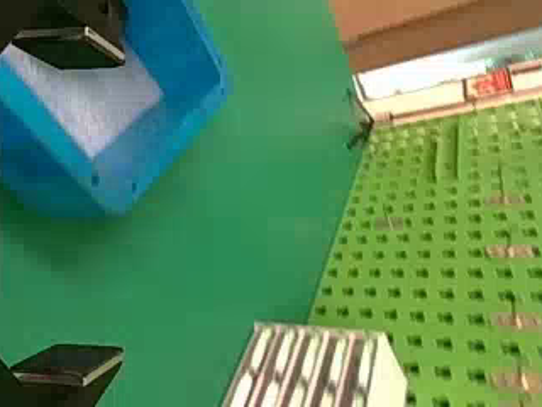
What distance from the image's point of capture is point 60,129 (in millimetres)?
279

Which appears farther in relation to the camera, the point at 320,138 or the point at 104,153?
the point at 320,138

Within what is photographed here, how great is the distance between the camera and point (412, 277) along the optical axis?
0.717 meters

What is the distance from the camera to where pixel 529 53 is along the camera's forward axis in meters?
2.435

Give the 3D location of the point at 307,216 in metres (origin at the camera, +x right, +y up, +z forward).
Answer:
(0.081, -0.028, 0.796)

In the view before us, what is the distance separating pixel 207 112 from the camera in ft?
1.351

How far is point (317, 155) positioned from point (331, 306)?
1.138ft

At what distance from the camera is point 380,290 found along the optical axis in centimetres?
72.9

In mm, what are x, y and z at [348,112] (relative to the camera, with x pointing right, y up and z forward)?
(226, 265, 1055)

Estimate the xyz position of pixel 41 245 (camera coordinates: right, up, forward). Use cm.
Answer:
(-21.2, -3.9, 35.6)

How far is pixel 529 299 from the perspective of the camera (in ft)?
1.899

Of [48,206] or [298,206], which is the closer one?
[48,206]

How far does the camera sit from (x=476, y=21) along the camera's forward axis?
2.032 m

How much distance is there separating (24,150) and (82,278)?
0.511ft

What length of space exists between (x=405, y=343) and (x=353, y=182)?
20.50 inches

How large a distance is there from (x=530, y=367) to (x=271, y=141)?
56.2 cm

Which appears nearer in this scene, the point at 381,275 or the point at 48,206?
the point at 48,206

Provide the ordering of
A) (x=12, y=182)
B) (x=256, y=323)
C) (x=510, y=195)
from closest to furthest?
(x=12, y=182) < (x=256, y=323) < (x=510, y=195)

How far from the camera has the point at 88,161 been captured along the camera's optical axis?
0.989ft

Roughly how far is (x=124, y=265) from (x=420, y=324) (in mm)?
506

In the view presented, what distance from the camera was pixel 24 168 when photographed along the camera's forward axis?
0.301 metres

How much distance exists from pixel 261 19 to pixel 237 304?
0.528 m

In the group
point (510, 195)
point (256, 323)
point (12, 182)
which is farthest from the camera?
point (510, 195)
